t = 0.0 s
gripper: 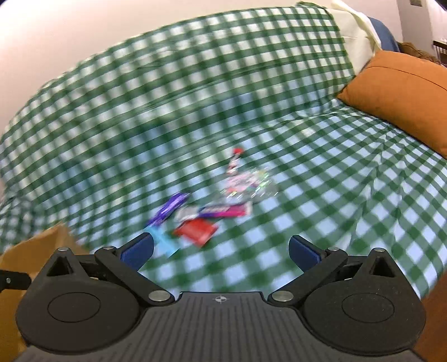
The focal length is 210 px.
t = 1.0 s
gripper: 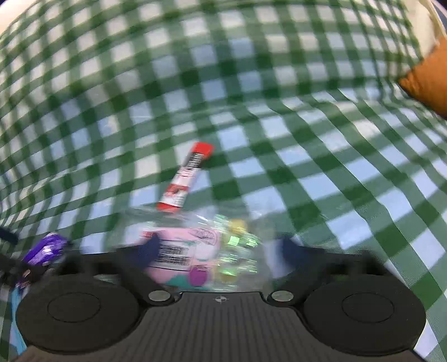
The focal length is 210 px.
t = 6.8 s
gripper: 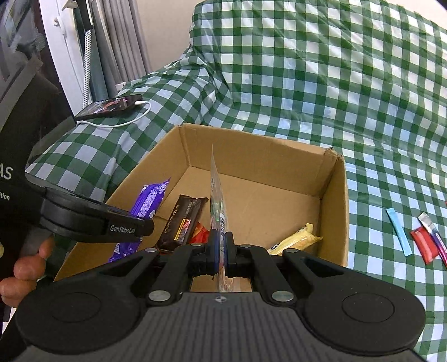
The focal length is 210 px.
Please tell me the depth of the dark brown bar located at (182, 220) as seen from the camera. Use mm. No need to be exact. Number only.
311
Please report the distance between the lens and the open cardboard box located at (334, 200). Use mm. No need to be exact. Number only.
261
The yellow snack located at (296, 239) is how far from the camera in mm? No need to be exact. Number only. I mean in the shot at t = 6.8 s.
260
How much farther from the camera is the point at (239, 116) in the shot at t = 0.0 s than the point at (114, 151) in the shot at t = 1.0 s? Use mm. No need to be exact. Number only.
332
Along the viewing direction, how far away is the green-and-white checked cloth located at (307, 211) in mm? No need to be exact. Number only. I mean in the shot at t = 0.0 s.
381
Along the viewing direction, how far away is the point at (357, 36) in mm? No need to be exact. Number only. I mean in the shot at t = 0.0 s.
601
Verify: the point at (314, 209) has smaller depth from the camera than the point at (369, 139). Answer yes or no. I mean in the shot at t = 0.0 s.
Yes.
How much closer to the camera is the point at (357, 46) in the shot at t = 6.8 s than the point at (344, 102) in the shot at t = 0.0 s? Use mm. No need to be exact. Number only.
323
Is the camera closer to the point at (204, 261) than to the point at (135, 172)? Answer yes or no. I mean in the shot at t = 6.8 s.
Yes.
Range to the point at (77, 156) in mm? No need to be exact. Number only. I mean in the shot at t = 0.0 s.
548
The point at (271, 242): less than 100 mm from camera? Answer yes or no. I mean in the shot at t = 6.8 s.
No.
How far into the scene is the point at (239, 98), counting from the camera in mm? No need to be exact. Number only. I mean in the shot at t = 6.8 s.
579
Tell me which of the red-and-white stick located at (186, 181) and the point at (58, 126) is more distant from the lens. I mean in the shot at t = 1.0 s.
point at (58, 126)
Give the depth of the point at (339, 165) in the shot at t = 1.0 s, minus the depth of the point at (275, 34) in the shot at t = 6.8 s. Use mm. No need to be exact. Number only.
-230
